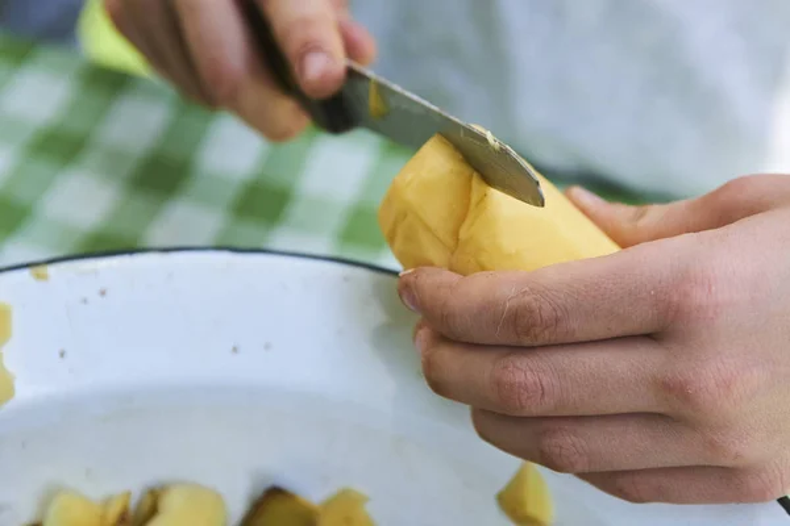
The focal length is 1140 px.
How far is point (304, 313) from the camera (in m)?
0.32
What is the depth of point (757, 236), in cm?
27.3
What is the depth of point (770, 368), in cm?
27.2
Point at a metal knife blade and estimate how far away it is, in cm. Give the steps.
Pixel: (428, 122)
Endpoints: (346, 83), (541, 193)
Size in the image = sqrt((541 - 346)^2 + (193 - 83)^2) = 224 px
Real size: about 6.0 cm
Depth = focal length * real size / size in the image = 1140 * 6.0 / 224 = 30.5 cm
